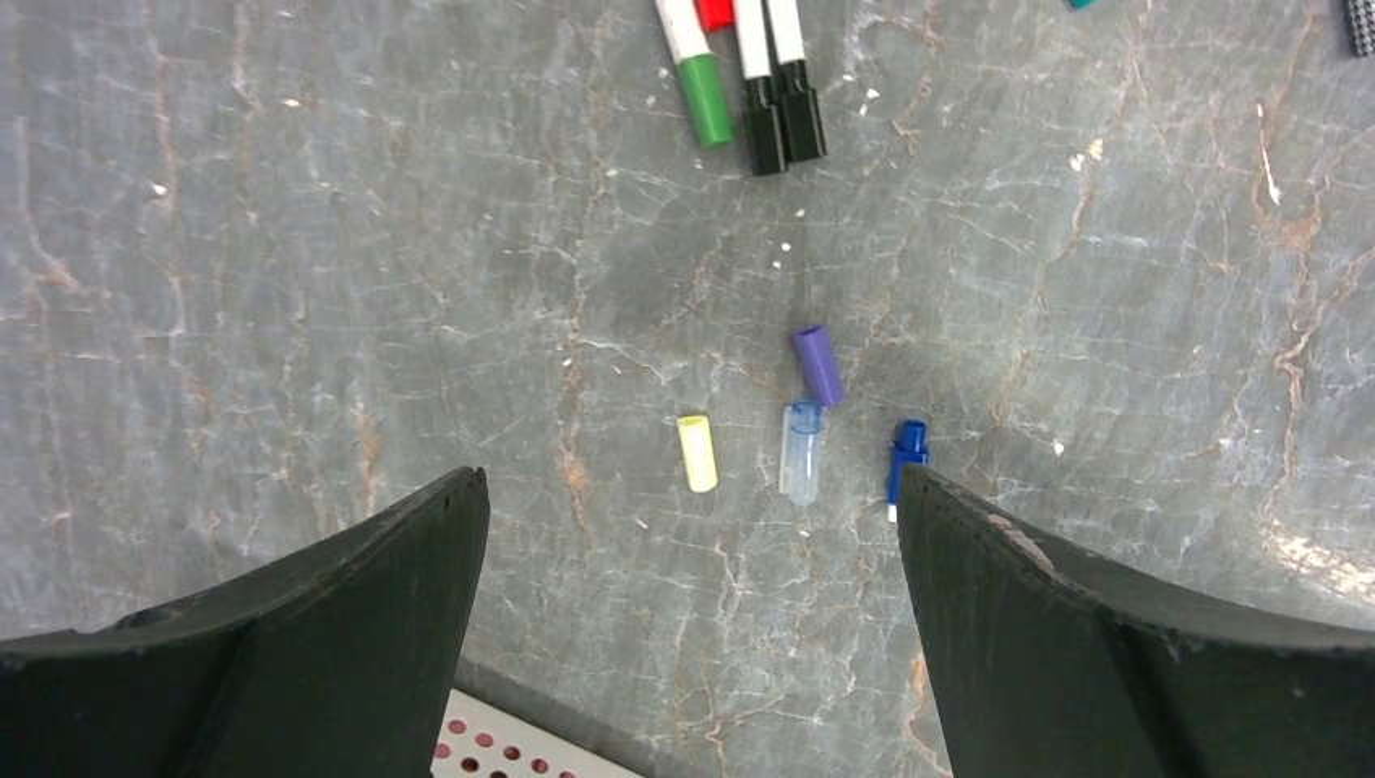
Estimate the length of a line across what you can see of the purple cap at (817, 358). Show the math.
Physical size ≈ 3.1 cm
Opposite edges: (808, 327), (831, 403)
Apparent size = √((831 − 808)² + (403 − 327)²) = 79 px
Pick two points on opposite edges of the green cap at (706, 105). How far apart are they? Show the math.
Physical size ≈ 3.0 cm
Opposite edges: (694, 58), (717, 145)
Apparent size = √((717 − 694)² + (145 − 58)²) = 90 px
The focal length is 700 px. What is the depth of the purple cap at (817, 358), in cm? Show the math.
Distance from the camera = focal length × physical size / apparent size = 700 × 3.1 / 79 = 27.5 cm
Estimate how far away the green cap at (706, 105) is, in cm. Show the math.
Distance from the camera = focal length × physical size / apparent size = 700 × 3.0 / 90 = 23.3 cm
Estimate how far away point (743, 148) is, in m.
0.258
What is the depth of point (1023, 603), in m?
0.089
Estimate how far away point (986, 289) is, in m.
0.259
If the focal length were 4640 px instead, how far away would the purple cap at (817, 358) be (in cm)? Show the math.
Distance from the camera = focal length × physical size / apparent size = 4640 × 3.1 / 79 = 182.1 cm
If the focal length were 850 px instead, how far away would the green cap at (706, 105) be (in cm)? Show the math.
Distance from the camera = focal length × physical size / apparent size = 850 × 3.0 / 90 = 28.3 cm
